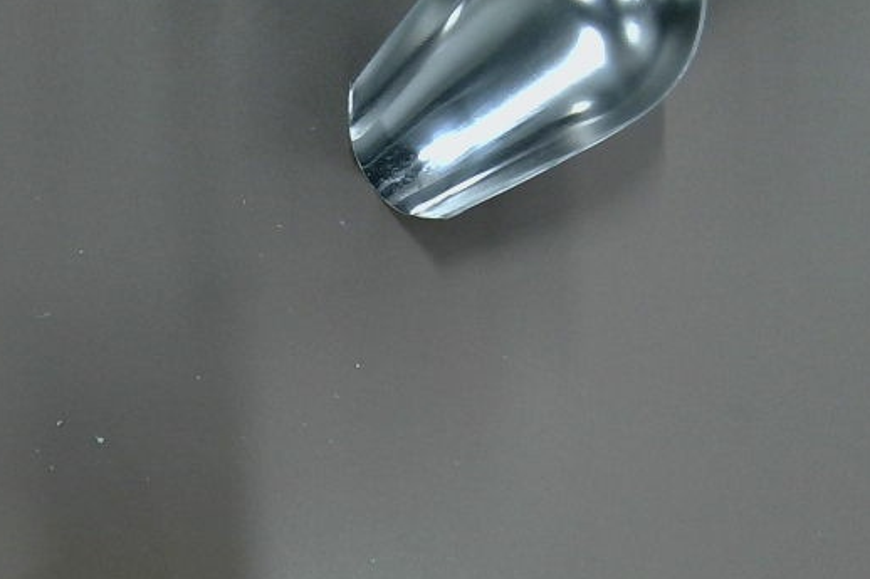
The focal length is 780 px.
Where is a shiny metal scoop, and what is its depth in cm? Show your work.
Position in the image: (489, 86)
Opposite edges: (350, 105), (655, 105)
Size in the image = 655 - 350 = 305 px
Physical size ≈ 12.1 cm
Depth = focal length * physical size / size in the image = 780 * 12.1 / 305 = 30.9 cm
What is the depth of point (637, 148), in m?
0.34
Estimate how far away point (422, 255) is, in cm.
33.8
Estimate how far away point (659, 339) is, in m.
0.34
